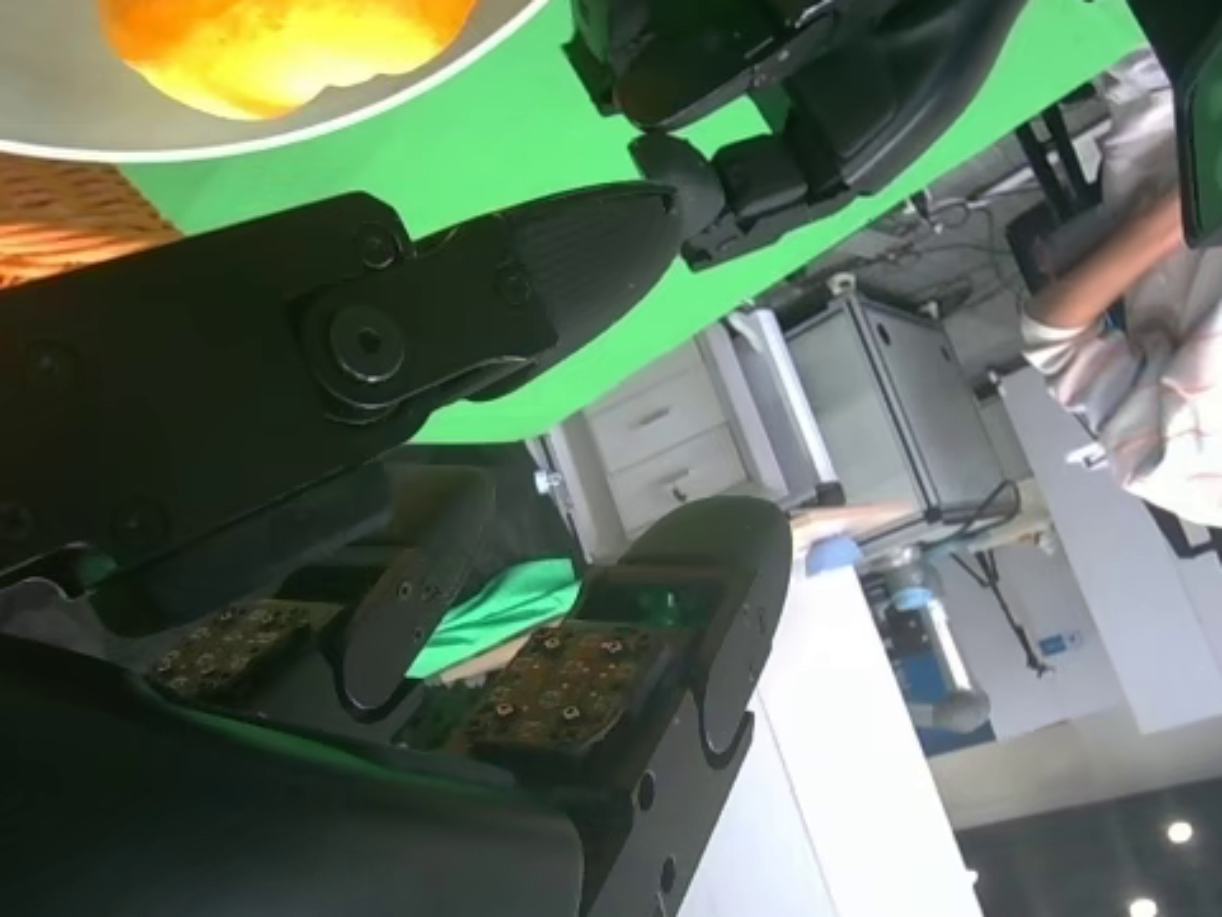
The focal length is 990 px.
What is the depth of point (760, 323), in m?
2.170
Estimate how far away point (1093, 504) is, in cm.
345.2
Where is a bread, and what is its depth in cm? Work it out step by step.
Location: (280, 31)
Edge pixels: (113, 49), (445, 49)
Size in the image = 445 − 113 = 332 px
Actual size ≈ 7.1 cm
Depth = focal length × actual size / size in the image = 990 × 7.1 / 332 = 21.2 cm
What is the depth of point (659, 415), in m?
2.259
